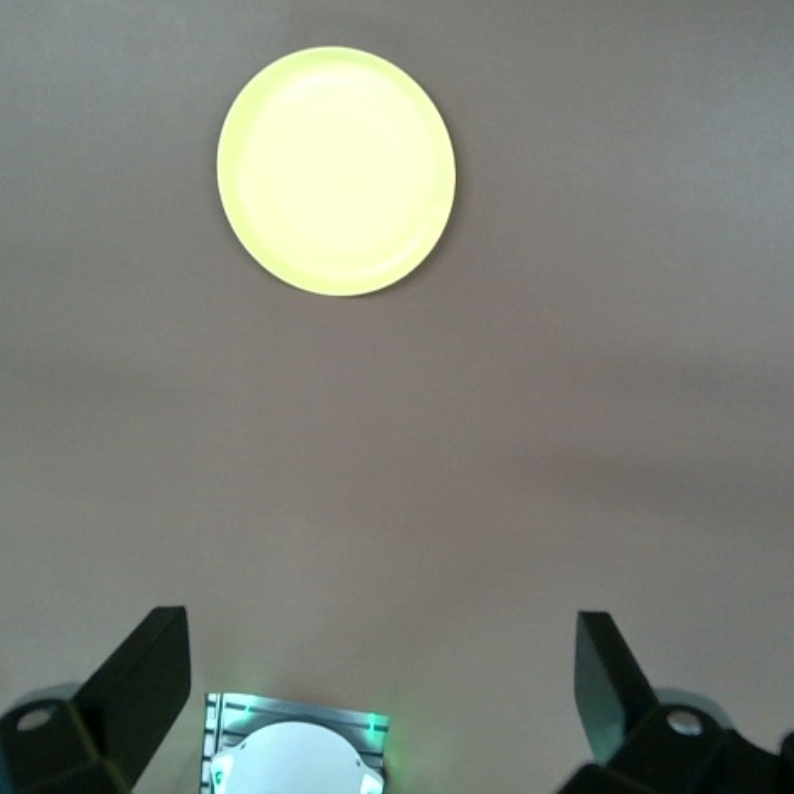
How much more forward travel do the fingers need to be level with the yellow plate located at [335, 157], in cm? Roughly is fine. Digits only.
38
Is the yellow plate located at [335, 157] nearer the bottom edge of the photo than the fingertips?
no
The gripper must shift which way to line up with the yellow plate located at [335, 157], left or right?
left
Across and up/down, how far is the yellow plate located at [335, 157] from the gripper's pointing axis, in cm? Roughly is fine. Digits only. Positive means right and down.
[-6, -20]
